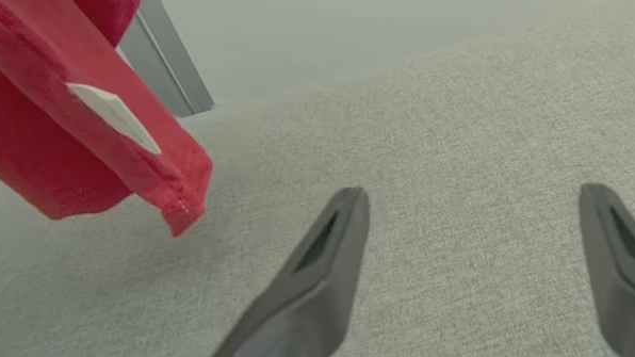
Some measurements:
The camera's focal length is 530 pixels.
Of the point at (492,159) and the point at (384,104), which is a longer way from the camera?
the point at (384,104)
Using depth, how far is the point at (80,270) from the point at (384,104)? Report lengths in inches. Roughly is fine.
8 inches
Could you estimate how far the point at (614,152) is from the camera? Report lengths in inches. Roughly is fine.
10 inches
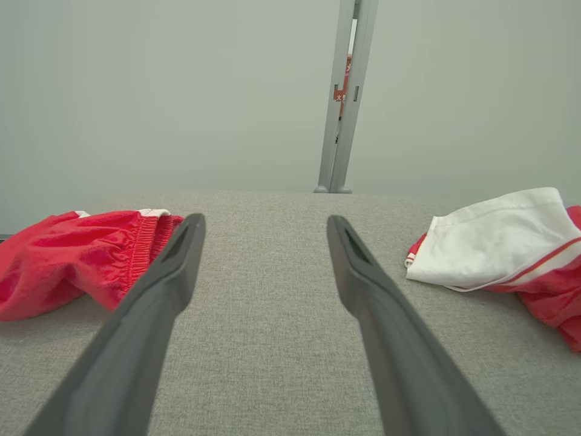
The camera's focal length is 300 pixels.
Of the point at (515,314) and the point at (182,243), which is a longer way from the camera?
the point at (515,314)
Using depth, how far is the point at (136,203) from the point at (553,118)? Report lengths in inches. Roughly is fine.
39 inches
Could you estimate how far the point at (442,75) is from the camera? Report lengths in inches. Roughly is fine.
28 inches
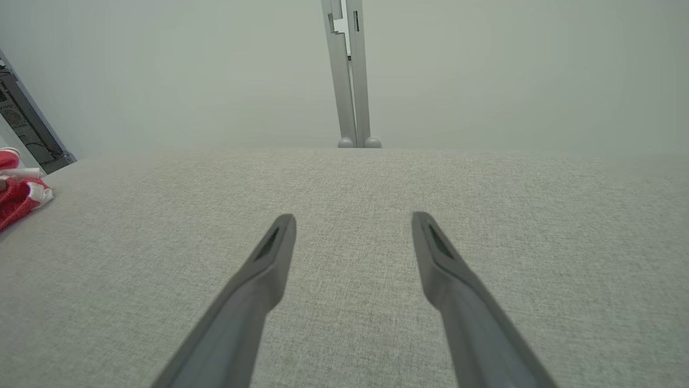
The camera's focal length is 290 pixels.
Of the point at (242,81) and the point at (181,280), which is a longer way from the camera?
the point at (242,81)
Using depth, how far is the point at (309,211) from the point at (614,74)? Report lengths in inches. Roughly is fine.
24 inches
Could you estimate how far the point at (64,183) is from the camera? Report lengths in inches. Roughly is fine.
15 inches
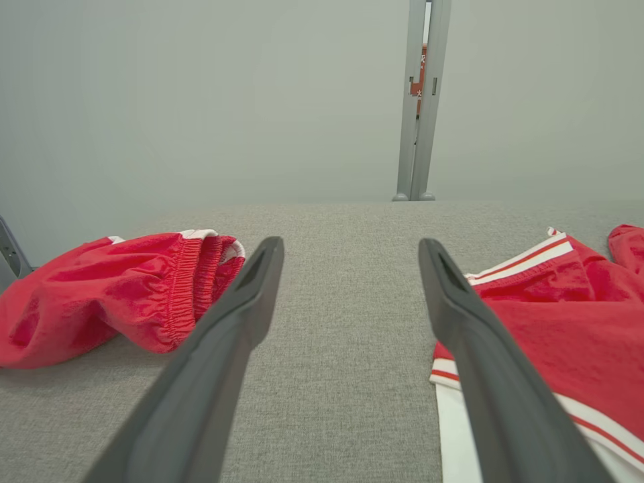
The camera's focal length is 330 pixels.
Of the point at (549,263) and the point at (183,162), which is a longer way from the camera?
the point at (183,162)
Using depth, how far is the point at (107,250) from the point at (549,263)? Report lengths in inches. Roughly is fine.
13 inches
Could you estimate how far the point at (513,153) is from the camera? Report lengths in inches. Roughly is fine.
28 inches
